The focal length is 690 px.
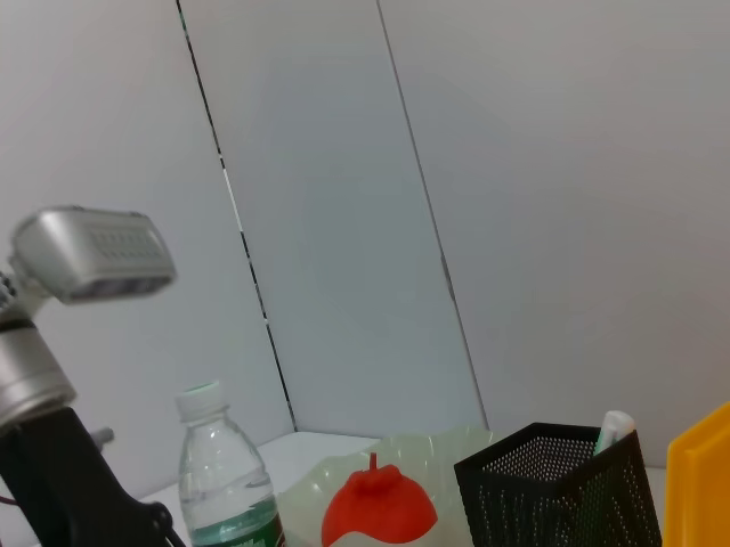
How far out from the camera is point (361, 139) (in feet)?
2.542

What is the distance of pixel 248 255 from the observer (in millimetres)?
1027

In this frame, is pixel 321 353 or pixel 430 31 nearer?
pixel 430 31

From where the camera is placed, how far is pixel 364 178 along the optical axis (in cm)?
78.7

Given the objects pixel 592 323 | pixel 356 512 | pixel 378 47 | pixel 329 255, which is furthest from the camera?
pixel 329 255

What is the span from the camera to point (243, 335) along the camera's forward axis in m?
1.008

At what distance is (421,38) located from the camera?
0.675 metres

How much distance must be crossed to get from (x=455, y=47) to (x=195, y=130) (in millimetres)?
490

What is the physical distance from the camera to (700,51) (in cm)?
48.3

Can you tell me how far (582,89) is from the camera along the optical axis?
1.825ft

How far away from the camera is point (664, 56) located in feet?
1.648

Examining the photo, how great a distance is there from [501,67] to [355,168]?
0.235 metres

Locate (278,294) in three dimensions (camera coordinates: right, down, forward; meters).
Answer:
(-0.134, 0.028, 0.988)

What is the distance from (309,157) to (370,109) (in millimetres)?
133

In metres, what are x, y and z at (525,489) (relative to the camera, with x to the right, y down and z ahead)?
(0.075, 0.106, 0.342)

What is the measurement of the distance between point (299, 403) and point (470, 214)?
466mm

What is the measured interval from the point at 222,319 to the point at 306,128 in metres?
0.314

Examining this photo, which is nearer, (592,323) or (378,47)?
(592,323)

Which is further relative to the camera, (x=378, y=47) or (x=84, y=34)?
(x=84, y=34)

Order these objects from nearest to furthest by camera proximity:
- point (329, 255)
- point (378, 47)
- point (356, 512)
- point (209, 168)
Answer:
point (356, 512), point (378, 47), point (329, 255), point (209, 168)

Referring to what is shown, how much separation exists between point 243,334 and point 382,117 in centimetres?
42.0

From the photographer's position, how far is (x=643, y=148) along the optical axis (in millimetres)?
530

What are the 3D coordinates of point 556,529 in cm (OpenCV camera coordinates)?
(8.8, 12.2, 33.3)
